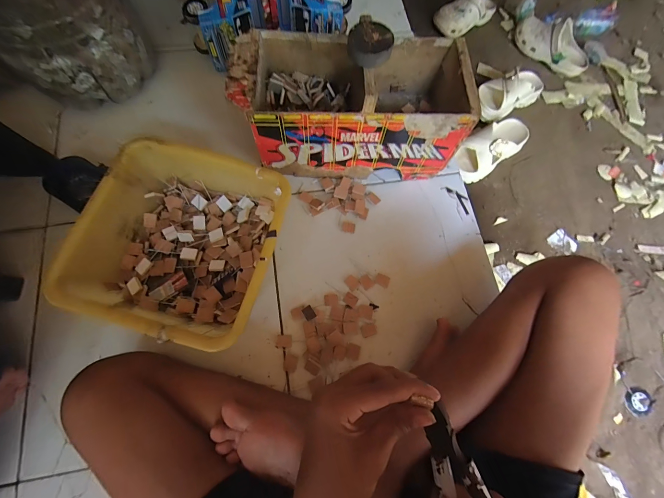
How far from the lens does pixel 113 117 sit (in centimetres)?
59.3

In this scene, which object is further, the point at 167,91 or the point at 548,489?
the point at 167,91

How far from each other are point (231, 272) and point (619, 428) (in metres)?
0.787

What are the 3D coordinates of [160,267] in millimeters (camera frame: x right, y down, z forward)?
(-273, 29, 463)

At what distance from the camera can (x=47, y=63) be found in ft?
1.567

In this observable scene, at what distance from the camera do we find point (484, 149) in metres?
0.676

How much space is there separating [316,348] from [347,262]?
0.157 metres

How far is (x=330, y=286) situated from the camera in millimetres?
520

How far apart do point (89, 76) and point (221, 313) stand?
47.8 cm

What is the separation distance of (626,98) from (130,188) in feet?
4.422

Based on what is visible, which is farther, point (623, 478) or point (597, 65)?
point (597, 65)

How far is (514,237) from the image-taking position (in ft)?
2.246

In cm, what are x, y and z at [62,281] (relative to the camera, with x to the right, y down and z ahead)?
(-35.4, 4.2, 38.4)

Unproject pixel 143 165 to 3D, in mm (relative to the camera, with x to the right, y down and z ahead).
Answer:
(-299, -132, 463)

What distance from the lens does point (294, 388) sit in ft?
1.534

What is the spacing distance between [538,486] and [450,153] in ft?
1.580

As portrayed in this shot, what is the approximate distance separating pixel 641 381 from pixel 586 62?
88.4 centimetres

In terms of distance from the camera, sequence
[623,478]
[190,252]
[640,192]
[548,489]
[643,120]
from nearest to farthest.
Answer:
[548,489] < [190,252] < [623,478] < [640,192] < [643,120]

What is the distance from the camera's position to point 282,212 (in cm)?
43.3

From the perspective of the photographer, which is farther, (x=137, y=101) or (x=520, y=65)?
(x=520, y=65)

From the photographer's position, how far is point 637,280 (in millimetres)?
672

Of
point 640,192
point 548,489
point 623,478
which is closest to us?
point 548,489

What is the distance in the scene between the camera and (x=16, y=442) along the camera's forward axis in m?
0.428
